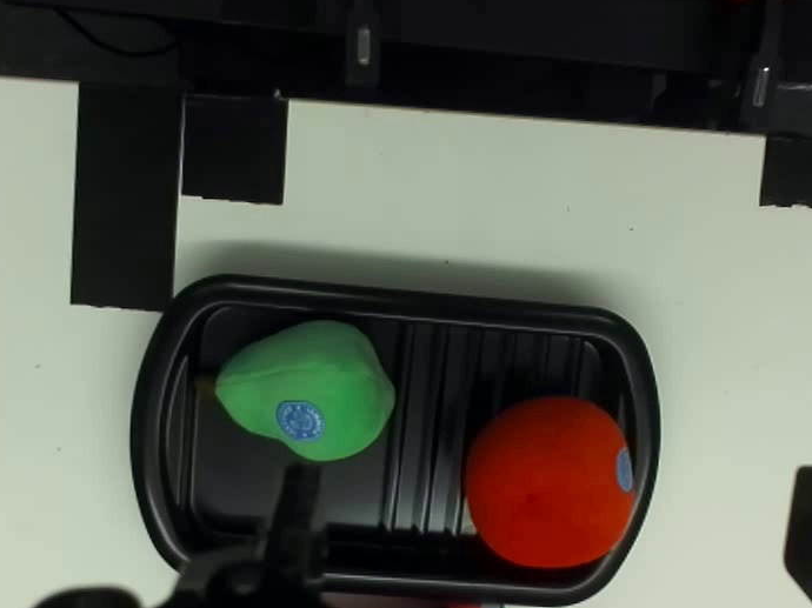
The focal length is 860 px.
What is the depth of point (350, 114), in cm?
42.3
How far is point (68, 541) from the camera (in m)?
0.45
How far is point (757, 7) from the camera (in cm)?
43.1
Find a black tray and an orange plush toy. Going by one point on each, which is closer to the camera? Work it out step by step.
Black tray: at (479, 353), depth ≈ 43.9 cm
Orange plush toy: at (547, 461), depth ≈ 37.9 cm
Depths: 37.9 < 43.9
Closer: orange plush toy
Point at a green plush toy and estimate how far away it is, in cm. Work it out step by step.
Pixel: (301, 385)
Edges: (245, 427), (378, 361)
Size in the image = √((378 − 245)² + (427 − 361)²) = 148 px
Physical size ≈ 7.2 cm
Depth = focal length × physical size / size in the image = 860 × 7.2 / 148 = 41.8 cm
